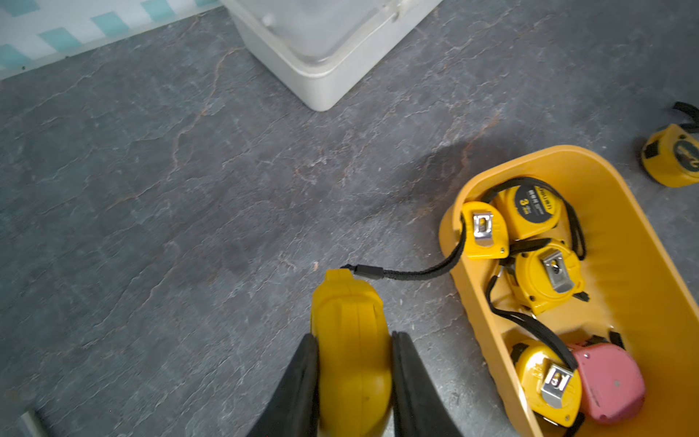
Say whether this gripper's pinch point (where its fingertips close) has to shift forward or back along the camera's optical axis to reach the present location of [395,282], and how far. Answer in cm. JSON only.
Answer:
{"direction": "forward", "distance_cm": 15.3}

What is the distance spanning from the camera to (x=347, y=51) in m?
0.223

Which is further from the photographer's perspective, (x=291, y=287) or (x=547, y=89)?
(x=547, y=89)

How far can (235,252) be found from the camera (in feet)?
0.814

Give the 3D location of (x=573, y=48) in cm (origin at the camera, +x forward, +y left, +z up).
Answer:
(32.3, -29.4, 20.4)

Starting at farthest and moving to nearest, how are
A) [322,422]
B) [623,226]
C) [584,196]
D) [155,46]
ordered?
[155,46]
[584,196]
[623,226]
[322,422]

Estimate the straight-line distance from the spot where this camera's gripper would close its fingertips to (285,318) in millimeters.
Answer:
163

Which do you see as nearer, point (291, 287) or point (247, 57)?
point (291, 287)

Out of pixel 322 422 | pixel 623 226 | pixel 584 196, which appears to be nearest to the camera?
pixel 322 422

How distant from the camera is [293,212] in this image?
25.9 cm

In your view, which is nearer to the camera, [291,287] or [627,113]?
[291,287]

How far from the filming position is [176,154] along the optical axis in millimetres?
268

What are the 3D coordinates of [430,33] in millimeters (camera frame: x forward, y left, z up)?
(318, -101, 218)

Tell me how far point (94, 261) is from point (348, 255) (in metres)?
0.252

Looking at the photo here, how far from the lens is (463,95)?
0.300 meters

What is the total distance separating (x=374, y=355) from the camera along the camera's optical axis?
0.078 meters

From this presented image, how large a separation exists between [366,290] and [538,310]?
0.732 feet

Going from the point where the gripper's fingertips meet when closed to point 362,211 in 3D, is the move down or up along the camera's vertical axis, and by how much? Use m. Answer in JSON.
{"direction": "up", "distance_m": 0.051}

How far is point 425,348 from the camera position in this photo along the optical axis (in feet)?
0.776

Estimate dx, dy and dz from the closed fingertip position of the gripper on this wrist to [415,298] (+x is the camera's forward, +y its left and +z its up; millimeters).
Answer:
(151, -63, -30)

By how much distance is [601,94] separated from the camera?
1.012 ft

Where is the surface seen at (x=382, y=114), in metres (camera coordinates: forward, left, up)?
(0.289, -0.035, 0.109)

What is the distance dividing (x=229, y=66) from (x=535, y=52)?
390 mm

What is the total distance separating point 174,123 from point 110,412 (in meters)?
0.267

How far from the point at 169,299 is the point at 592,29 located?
60.2 centimetres

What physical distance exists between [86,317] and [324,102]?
30.4 centimetres

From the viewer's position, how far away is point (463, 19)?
32.6cm
